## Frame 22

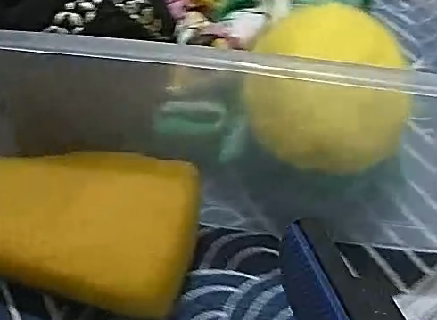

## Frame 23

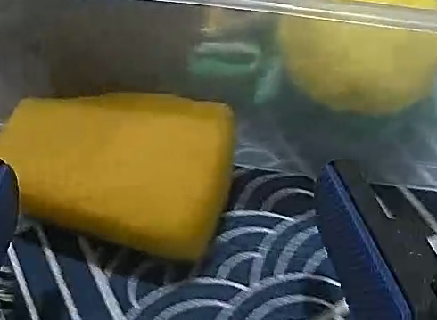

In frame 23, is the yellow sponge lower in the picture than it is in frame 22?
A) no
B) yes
A
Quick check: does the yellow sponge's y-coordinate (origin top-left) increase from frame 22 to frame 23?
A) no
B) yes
A
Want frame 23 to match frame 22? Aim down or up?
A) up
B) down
A
